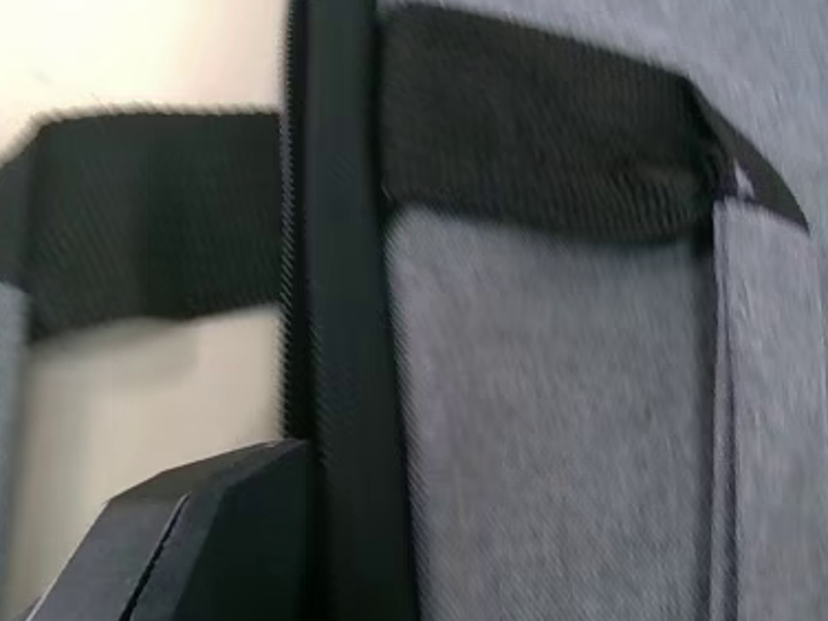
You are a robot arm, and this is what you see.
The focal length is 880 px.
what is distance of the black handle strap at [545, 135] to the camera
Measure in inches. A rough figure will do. 5 inches
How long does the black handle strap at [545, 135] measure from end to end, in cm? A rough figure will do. 6 centimetres
